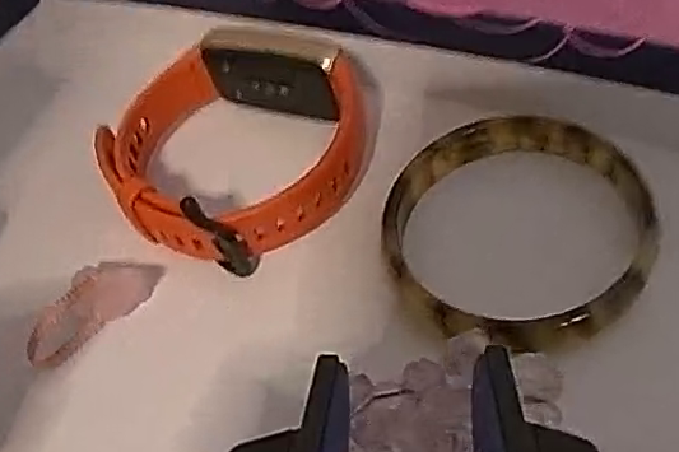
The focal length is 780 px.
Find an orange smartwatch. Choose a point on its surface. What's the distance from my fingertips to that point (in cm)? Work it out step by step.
Where the fingertips would meet: at (413, 400), depth ≈ 12.9 cm
Orange smartwatch: at (306, 78), depth ≈ 19.6 cm
Forward = object depth - fingertip depth = 19.6 - 12.9 = 6.7 cm
Right of the fingertips ≈ -2.7 cm
Down from the fingertips ≈ -6.4 cm
Straight-line distance = sqrt(forward^2 + right^2 + down^2) = sqrt(6.7^2 + (-2.7)^2 + (-6.4)^2) = 9.7 cm
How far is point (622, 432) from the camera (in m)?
0.143
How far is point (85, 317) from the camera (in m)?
0.174
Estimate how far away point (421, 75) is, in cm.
20.0
